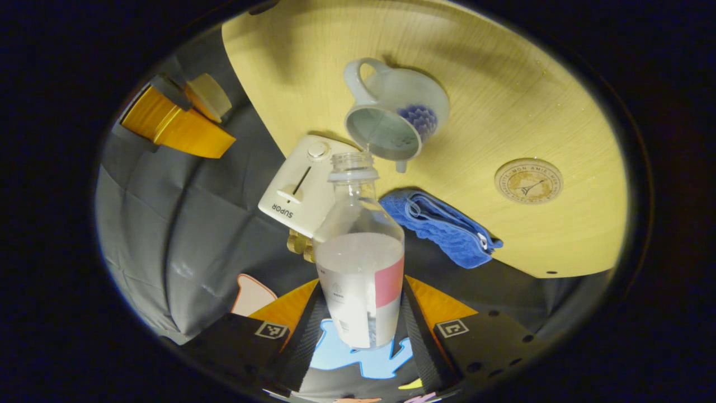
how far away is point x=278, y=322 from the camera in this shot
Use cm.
7.1 centimeters
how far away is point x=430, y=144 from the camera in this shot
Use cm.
18.5 centimeters
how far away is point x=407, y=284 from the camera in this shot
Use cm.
12.1 centimeters
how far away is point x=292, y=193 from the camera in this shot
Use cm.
26.8 centimeters
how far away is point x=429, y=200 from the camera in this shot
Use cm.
29.5 centimeters
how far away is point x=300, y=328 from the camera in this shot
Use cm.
6.8 centimeters
